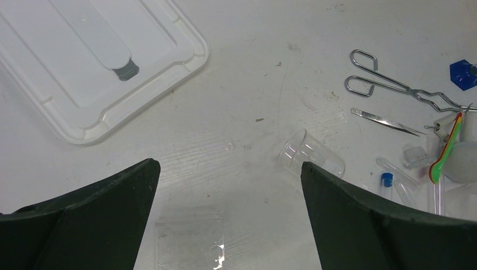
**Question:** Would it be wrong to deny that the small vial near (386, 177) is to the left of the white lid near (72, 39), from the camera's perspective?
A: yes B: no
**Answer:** B

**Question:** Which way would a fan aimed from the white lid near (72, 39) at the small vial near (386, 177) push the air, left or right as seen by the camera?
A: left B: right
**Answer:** B

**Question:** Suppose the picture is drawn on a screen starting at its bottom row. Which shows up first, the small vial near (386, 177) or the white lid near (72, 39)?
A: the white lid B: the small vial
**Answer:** B

